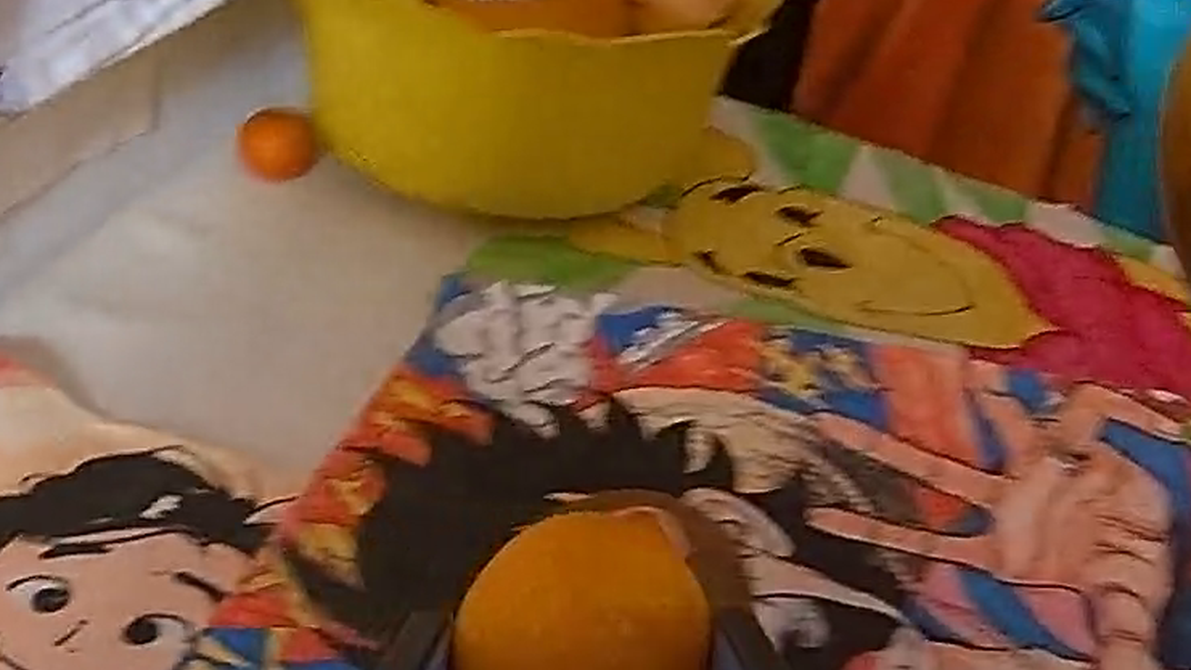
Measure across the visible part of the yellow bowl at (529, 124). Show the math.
True size ≈ 16.6 cm
Opposite edges: (308, 58), (709, 107)
Size in the image = √((709 − 308)² + (107 − 58)²) = 404 px
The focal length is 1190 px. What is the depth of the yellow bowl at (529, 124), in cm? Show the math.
Depth = focal length × true size / size in the image = 1190 × 16.6 / 404 = 48.9 cm
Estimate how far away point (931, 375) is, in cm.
40.4
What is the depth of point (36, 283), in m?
0.405
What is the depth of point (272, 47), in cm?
53.6
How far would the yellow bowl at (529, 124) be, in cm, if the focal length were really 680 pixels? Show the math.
Depth = focal length × true size / size in the image = 680 × 16.6 / 404 = 27.9 cm
